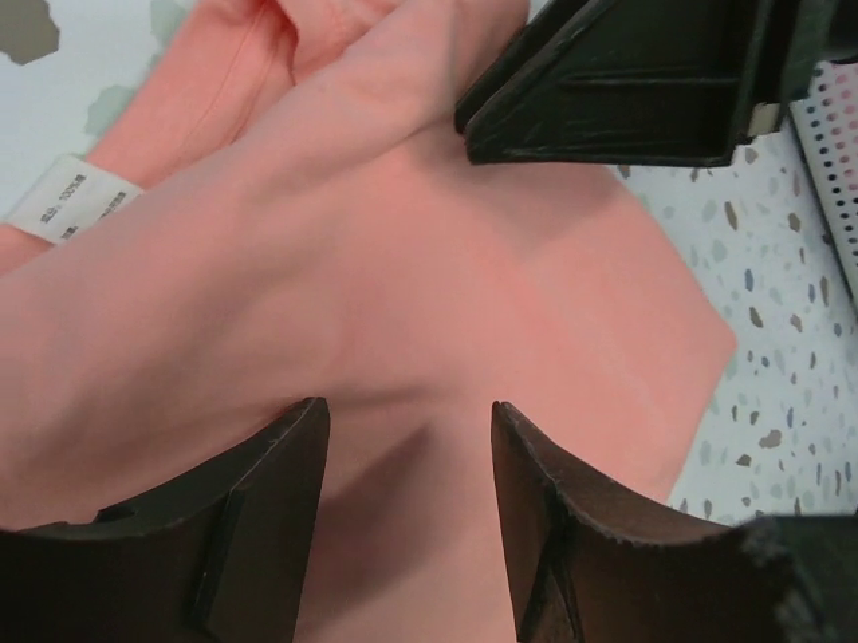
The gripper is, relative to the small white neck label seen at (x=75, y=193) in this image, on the right.
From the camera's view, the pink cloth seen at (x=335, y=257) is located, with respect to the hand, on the left.
